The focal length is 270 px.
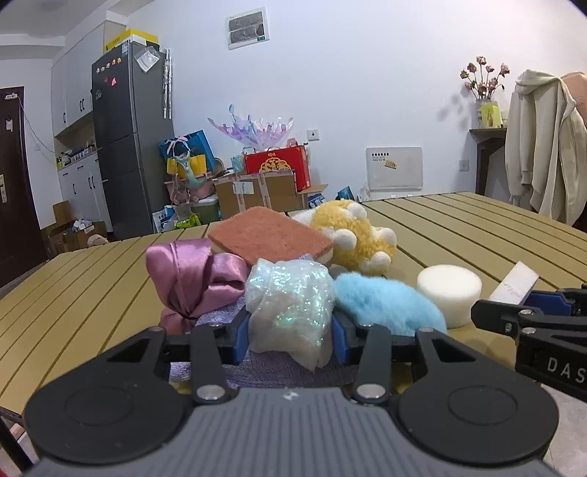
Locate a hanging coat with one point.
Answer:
(543, 147)

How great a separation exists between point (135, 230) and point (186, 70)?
1.49m

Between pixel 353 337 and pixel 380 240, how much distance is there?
18.4cm

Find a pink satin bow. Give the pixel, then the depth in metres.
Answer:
(187, 275), 0.171 metres

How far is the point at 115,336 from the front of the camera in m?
0.23

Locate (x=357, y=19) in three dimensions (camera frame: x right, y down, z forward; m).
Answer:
(0.503, -1.753, 1.550)

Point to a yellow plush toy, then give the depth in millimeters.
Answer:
(356, 235), 250 millimeters

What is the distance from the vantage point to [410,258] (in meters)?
0.32

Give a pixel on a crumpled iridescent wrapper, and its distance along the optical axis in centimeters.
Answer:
[290, 305], 12.7 centimeters

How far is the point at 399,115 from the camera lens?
1.78 m

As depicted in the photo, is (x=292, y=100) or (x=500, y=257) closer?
(x=500, y=257)

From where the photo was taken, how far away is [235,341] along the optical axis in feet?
0.33

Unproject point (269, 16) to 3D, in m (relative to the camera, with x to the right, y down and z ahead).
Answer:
(-0.186, -1.876, 1.666)

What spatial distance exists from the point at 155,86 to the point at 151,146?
1.922 ft

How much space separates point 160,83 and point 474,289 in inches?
104.01

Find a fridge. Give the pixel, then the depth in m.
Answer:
(128, 136), 1.727 m

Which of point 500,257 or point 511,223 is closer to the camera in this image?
point 500,257

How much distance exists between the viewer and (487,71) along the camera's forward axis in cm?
128.4

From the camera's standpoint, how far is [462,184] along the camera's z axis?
1.82 meters

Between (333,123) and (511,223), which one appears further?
(333,123)

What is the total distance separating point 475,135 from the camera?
1.62 m

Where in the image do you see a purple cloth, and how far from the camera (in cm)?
[257,371], 13.9 cm

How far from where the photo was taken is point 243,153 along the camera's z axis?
1882mm
